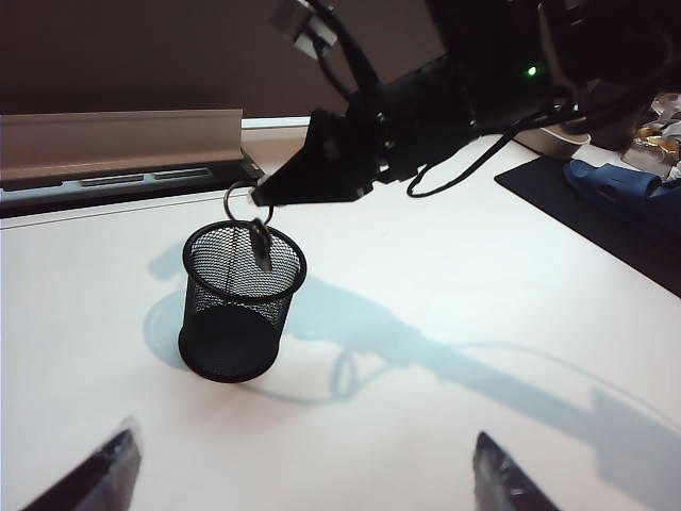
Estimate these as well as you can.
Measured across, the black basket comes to 74 millimeters.
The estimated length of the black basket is 127 millimeters.
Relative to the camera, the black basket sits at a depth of 334 millimeters.
